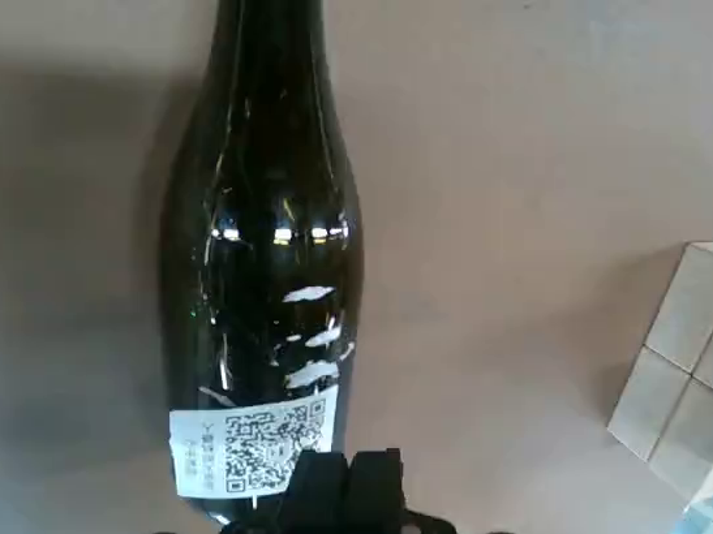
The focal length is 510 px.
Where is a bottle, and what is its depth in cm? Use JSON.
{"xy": [261, 220], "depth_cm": 17.6}
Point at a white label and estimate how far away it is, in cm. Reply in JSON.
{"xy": [231, 452], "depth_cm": 20.2}
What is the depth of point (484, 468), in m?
0.440
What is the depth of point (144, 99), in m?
0.203
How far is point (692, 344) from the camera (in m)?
0.410
